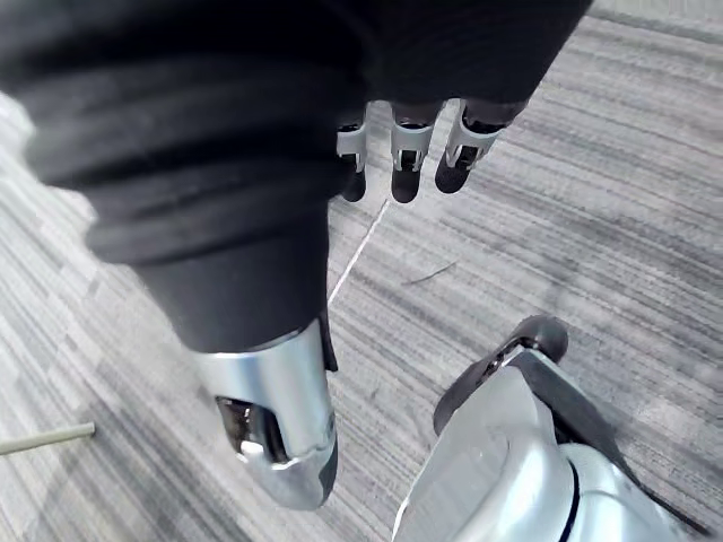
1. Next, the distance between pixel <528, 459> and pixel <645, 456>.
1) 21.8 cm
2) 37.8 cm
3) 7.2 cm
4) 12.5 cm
2
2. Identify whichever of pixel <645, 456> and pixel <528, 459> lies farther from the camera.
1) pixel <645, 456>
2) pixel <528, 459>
1
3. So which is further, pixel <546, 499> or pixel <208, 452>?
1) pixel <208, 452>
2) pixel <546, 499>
1
